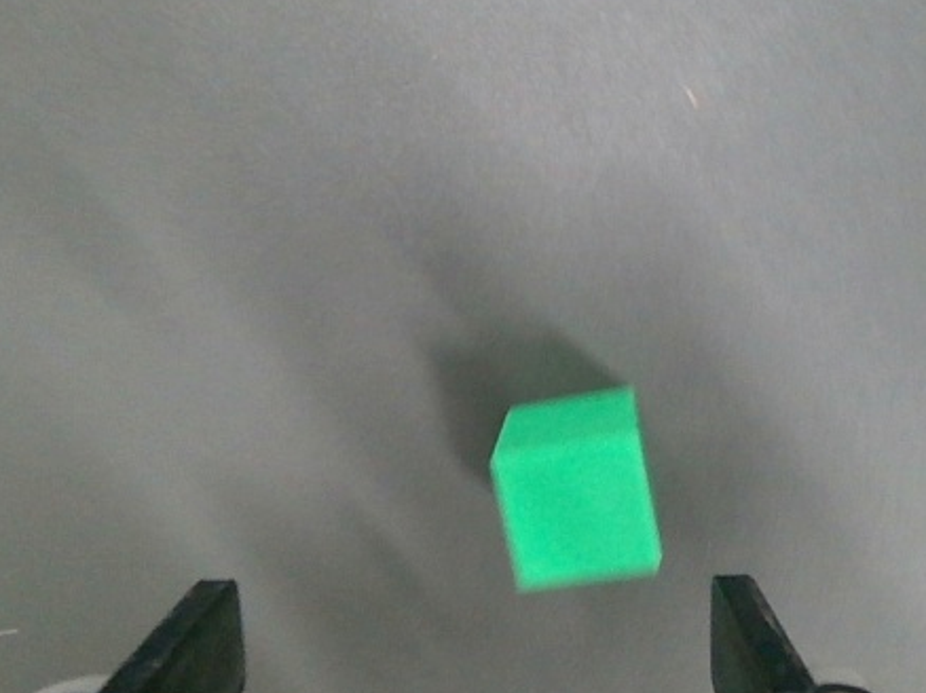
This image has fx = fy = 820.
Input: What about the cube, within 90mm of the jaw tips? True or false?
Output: True
